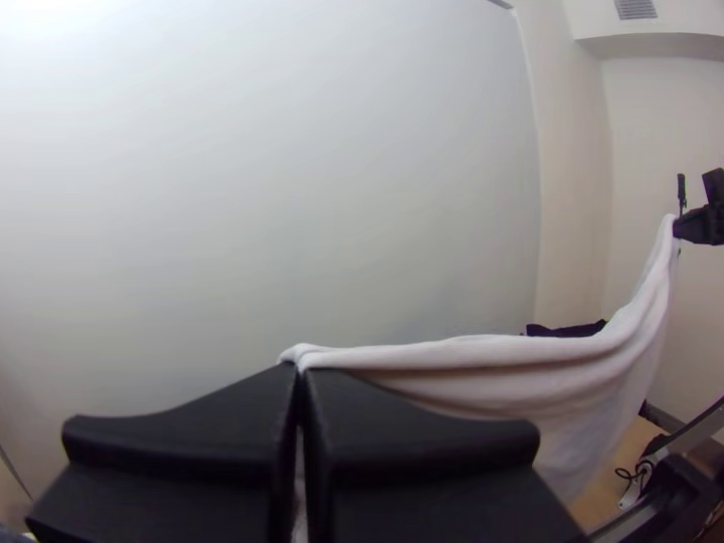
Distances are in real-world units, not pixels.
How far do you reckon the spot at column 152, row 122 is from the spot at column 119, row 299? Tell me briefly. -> Roughly 36.8 centimeters in a straight line.
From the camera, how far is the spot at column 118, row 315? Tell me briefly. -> 57.6 centimeters.
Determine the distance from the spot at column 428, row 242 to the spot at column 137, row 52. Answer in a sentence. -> They're about 83.7 centimeters apart.
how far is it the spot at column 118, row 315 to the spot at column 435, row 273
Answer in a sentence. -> That's roughly 79.8 centimeters.
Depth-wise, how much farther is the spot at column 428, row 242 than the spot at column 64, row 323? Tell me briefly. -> 40.3 centimeters.
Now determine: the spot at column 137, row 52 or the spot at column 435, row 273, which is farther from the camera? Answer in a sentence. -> The spot at column 435, row 273 sits farther back.
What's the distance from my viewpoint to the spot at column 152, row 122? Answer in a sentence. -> I'd estimate 54.4 centimeters.
